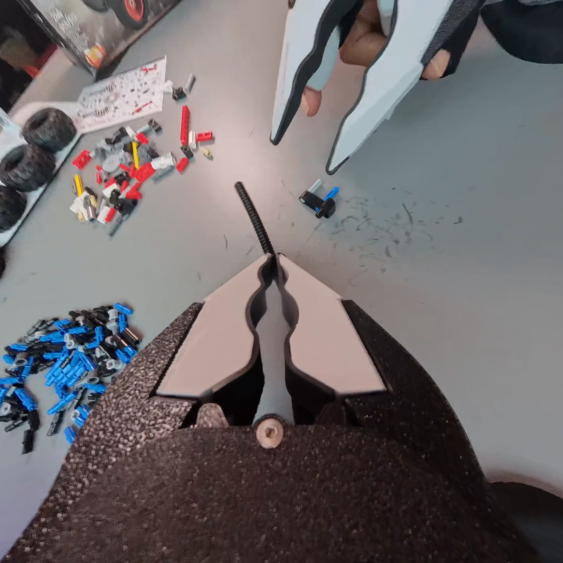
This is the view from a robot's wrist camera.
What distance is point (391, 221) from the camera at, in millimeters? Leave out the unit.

171

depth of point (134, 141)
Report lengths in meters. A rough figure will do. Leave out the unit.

0.27

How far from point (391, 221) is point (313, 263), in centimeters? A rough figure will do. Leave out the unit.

6

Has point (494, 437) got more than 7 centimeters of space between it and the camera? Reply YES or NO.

YES

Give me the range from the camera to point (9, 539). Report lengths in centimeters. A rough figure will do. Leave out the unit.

16

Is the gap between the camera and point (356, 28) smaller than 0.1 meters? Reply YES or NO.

NO

